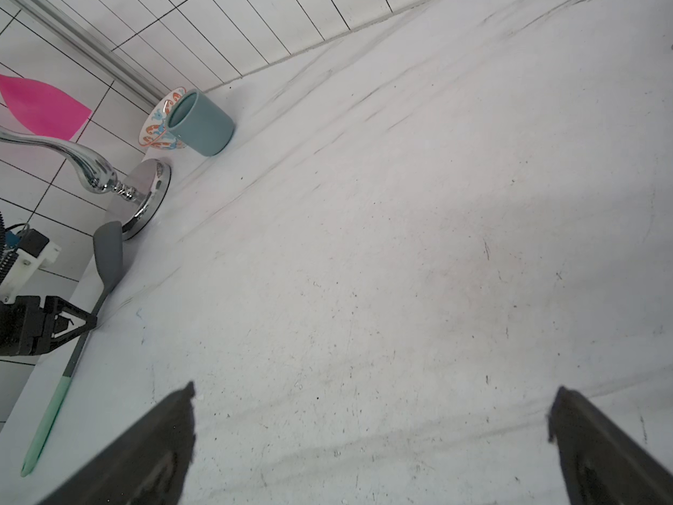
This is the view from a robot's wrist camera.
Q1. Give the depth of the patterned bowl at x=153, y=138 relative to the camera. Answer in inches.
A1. 25.7

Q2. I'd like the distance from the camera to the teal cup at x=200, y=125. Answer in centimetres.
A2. 53.7

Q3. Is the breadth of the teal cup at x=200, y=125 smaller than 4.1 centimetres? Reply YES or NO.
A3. NO.

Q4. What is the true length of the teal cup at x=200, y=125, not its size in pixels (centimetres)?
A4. 9.9

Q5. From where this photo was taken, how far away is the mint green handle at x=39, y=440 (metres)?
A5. 0.467

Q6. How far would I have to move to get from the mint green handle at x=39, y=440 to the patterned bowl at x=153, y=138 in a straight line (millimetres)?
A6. 439

